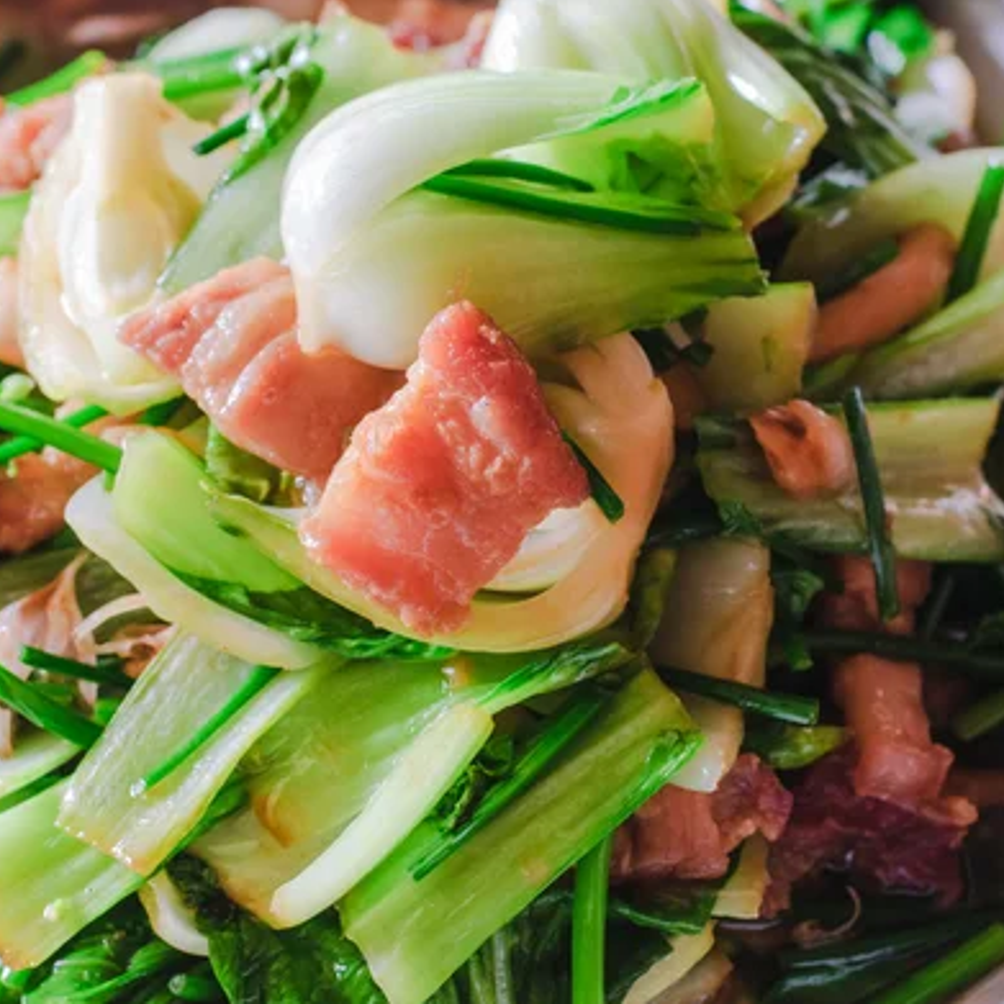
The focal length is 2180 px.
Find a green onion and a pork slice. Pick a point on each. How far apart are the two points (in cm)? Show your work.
Green onion: at (584, 206), depth ~ 26.2 cm
Pork slice: at (445, 476), depth ~ 24.8 cm
Offset in the image plane ~ 3.7 cm
Depth offset = 26.2 - 24.8 = 1.4 cm
Total distance = sqrt(offset in the image plane**2 + depth offset**2) = sqrt(3.7**2 + 1.4**2) = 4.0 cm
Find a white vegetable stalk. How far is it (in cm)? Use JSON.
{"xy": [109, 237], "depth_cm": 29.2}
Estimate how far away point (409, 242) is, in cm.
25.8
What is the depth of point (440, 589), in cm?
25.0
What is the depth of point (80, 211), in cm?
29.6
